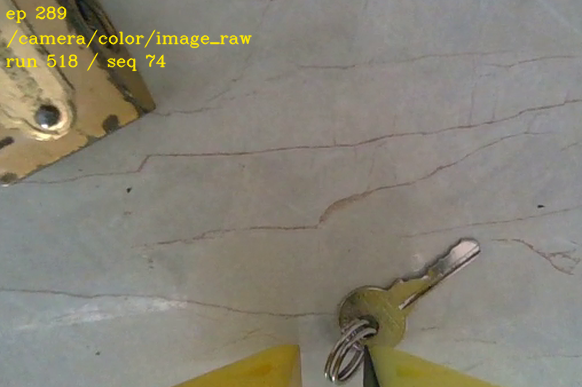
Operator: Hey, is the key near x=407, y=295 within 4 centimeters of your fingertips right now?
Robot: yes
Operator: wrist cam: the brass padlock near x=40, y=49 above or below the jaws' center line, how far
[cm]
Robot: up 6.4 centimeters
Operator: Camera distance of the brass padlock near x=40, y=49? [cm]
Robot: 6.1 centimeters
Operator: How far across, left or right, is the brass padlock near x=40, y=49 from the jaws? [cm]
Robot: left 4.1 centimeters
